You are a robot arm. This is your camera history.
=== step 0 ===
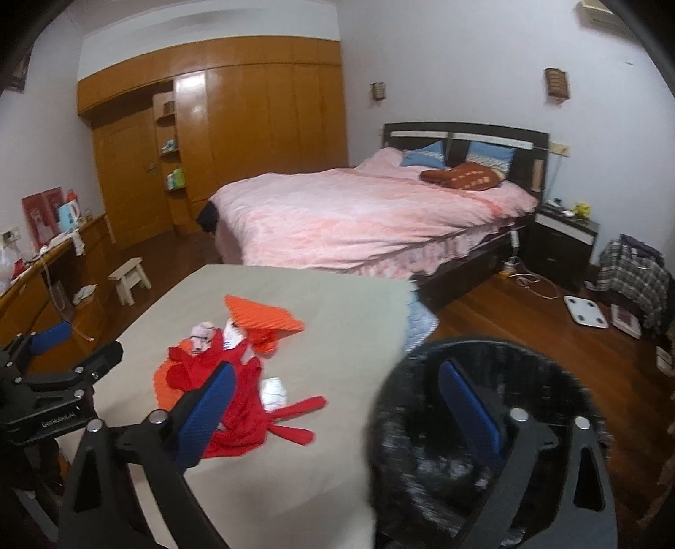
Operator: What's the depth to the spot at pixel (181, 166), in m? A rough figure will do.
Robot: 2.4
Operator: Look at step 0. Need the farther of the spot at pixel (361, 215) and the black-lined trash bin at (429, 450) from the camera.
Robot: spot at pixel (361, 215)
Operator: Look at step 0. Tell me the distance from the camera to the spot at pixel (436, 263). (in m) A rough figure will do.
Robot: 1.1
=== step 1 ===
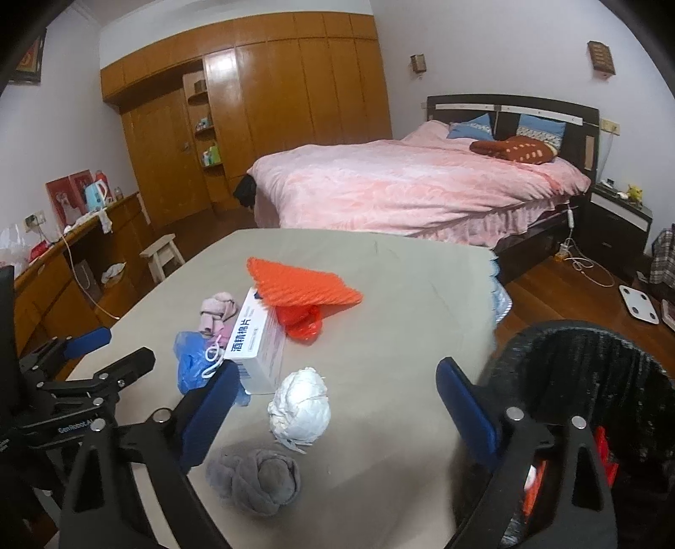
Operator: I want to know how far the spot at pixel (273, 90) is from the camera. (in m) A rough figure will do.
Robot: 2.3
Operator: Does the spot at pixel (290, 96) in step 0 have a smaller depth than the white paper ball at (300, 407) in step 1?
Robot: Nope
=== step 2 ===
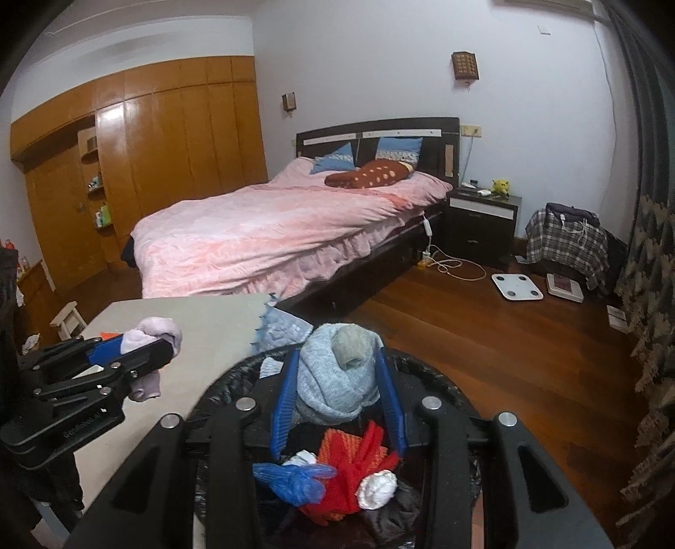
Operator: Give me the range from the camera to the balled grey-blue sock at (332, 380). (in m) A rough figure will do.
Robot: 0.1
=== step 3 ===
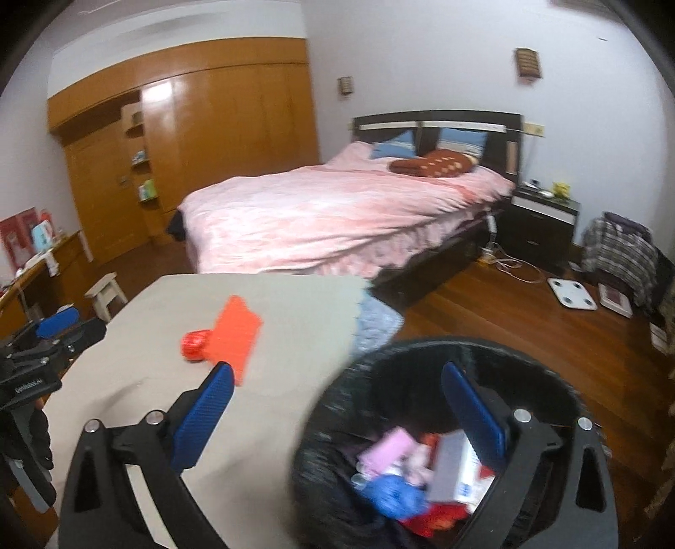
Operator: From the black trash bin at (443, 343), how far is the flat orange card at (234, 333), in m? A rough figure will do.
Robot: 0.3
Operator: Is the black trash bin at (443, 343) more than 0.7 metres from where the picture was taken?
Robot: Nope
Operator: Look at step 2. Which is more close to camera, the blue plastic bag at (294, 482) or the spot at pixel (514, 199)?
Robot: blue plastic bag at (294, 482)
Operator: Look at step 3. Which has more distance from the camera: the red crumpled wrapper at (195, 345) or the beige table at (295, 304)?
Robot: beige table
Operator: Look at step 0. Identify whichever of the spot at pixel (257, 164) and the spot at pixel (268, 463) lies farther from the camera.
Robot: spot at pixel (257, 164)
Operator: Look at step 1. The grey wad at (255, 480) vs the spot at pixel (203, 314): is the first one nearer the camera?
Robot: Yep
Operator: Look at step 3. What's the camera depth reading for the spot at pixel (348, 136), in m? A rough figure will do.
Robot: 2.9
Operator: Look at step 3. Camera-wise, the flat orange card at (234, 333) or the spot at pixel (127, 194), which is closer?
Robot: flat orange card at (234, 333)
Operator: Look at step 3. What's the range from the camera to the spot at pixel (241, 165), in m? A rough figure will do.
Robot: 2.9
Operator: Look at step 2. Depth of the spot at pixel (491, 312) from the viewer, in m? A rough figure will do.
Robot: 1.2
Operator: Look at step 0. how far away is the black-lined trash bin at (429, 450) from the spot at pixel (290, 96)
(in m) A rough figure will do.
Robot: 3.7
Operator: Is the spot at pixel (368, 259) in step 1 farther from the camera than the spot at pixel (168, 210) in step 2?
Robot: Nope
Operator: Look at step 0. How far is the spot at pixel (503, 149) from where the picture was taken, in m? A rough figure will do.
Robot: 1.5
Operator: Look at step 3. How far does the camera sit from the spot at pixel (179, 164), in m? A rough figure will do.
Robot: 2.4
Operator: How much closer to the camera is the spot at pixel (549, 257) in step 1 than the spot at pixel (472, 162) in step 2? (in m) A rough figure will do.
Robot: 0.5
